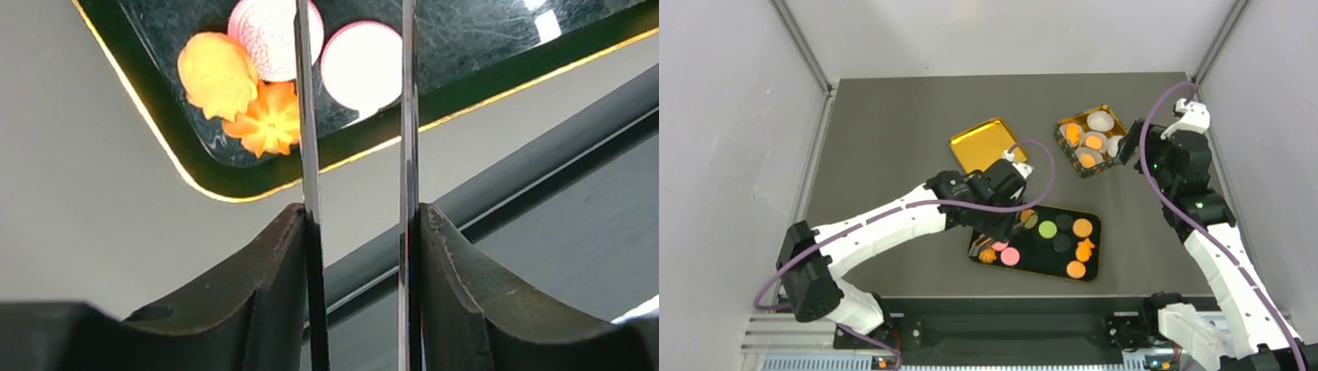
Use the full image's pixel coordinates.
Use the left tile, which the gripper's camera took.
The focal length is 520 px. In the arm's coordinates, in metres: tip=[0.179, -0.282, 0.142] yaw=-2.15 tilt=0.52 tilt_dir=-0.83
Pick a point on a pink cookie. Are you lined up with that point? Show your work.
Pink cookie: pixel (362, 67)
Spot straight below the gripper: (330, 99)
Error right in the image: about 0.015 m
Error up in the image: about 0.018 m
Image right, in the arm's axes = (cos(yaw), sin(yaw)) = (cos(-2.15), sin(-2.15)) = (-0.547, -0.837)
Image up, in the arm's axes = (-sin(yaw), cos(yaw)) = (0.837, -0.547)
Move = error right * image right + error up * image up = 0.015 * (-0.547, -0.837) + 0.018 * (0.837, -0.547) = (0.007, -0.022) m
New position = tip + move = (0.179, -0.282) + (0.007, -0.022) = (0.186, -0.304) m
Distance to move = sqrt(0.007^2 + (-0.022)^2) = 0.023 m
Lined up (within 0.02 m)? 0.023 >= 0.02, so no
